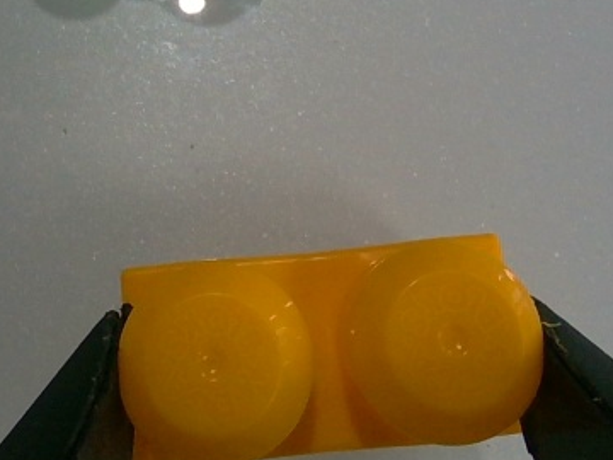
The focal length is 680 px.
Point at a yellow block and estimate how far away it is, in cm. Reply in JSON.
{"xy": [406, 343], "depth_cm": 8.9}
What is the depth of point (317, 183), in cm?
15.5
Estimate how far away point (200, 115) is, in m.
0.159
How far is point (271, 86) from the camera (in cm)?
16.1
